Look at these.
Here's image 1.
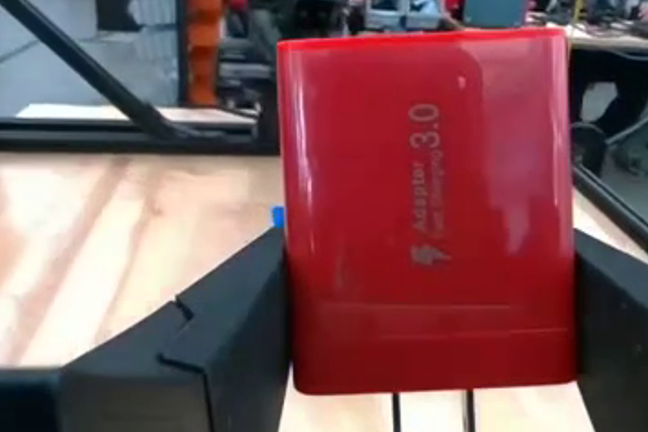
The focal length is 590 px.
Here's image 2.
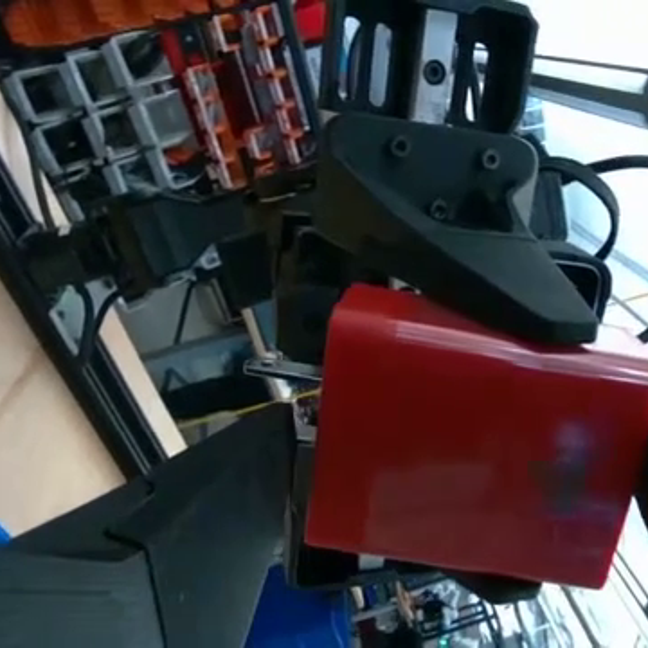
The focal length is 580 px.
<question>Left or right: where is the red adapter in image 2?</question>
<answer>Right</answer>
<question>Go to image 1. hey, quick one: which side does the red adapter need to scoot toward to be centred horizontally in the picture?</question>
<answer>Left</answer>
